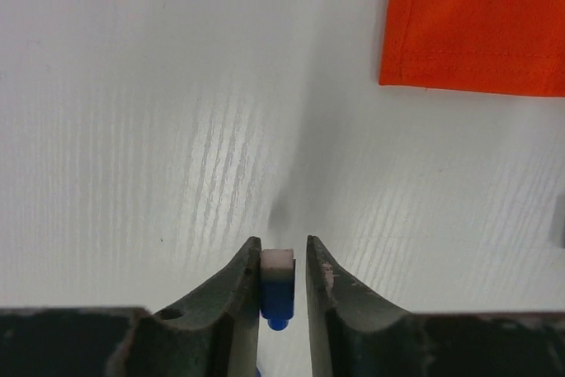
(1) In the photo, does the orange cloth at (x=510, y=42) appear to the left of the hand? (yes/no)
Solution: no
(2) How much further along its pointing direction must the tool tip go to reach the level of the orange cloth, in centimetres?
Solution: 5.2
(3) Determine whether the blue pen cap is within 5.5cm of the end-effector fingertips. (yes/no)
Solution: yes
